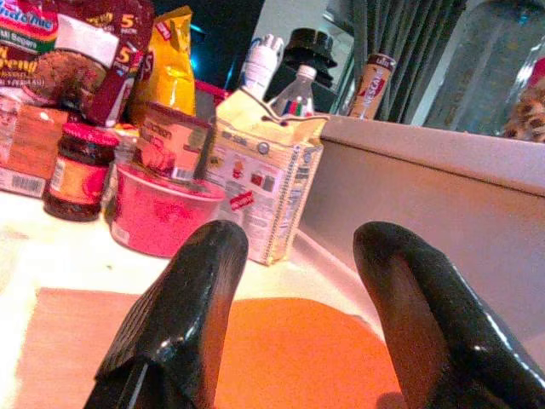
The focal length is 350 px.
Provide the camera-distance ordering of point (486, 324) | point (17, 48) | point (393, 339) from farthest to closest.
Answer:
point (17, 48) → point (393, 339) → point (486, 324)

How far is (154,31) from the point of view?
0.43 meters

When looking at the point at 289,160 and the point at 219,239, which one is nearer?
the point at 219,239

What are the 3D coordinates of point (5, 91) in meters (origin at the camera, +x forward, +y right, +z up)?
(0.371, -0.291, 0.122)

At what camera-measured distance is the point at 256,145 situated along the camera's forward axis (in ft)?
1.41

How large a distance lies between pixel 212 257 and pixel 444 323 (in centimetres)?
4.6

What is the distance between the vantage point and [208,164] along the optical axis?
47.0 cm

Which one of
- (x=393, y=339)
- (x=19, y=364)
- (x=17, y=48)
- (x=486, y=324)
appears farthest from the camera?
(x=17, y=48)

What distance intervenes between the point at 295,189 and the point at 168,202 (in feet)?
0.53

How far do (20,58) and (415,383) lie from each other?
45.8 centimetres

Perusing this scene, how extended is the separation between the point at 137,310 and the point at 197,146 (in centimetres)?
34.7

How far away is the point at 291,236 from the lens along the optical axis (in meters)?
0.48

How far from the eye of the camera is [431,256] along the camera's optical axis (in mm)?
74

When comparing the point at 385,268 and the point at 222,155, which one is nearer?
the point at 385,268

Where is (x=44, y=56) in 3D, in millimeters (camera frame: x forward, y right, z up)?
(368, -247, 158)

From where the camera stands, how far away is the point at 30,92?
0.38 meters

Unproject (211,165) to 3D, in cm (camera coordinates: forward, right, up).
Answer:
(46.7, -8.6, 5.2)

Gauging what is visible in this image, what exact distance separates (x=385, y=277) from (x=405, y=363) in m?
0.02

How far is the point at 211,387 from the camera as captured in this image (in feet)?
0.22

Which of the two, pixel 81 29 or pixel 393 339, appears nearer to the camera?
pixel 393 339

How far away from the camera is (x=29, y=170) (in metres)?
0.39

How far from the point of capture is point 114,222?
377 millimetres

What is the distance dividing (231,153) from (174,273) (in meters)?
0.39
